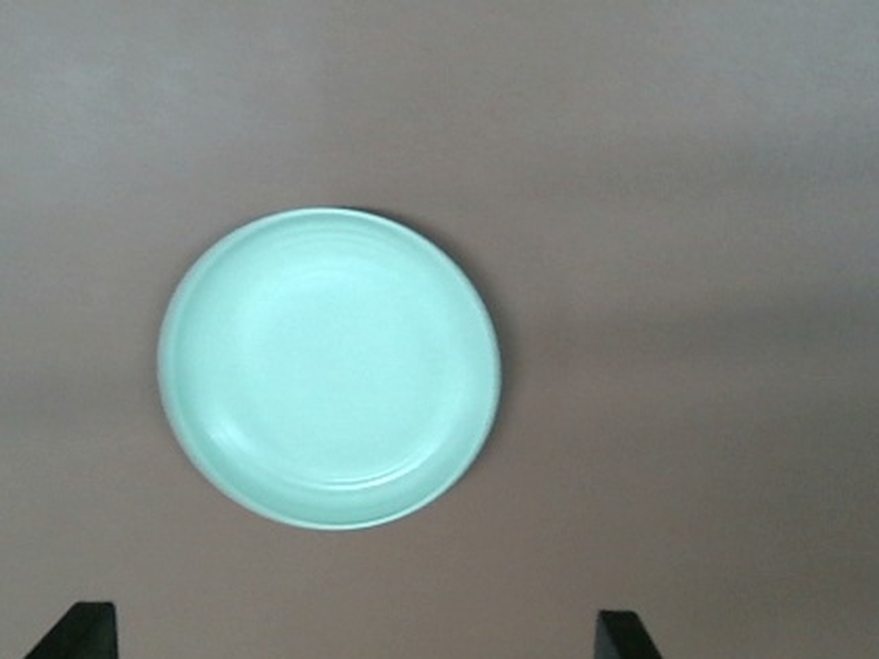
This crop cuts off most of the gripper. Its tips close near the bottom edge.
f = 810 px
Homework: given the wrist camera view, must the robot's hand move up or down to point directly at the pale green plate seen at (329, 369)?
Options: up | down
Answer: up
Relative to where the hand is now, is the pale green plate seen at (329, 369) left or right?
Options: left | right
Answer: left
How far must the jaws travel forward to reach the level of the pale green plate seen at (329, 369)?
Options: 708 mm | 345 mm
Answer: 345 mm
